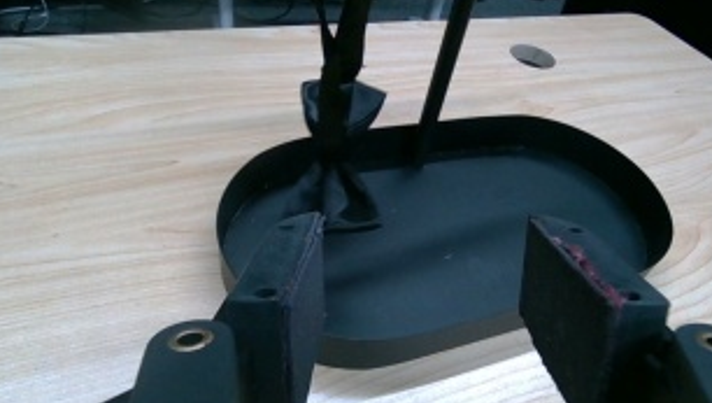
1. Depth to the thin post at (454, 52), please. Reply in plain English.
The depth of the thin post at (454, 52) is 300 mm.
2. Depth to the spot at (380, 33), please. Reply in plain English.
The depth of the spot at (380, 33) is 516 mm.
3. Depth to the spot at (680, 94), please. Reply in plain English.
The depth of the spot at (680, 94) is 522 mm.
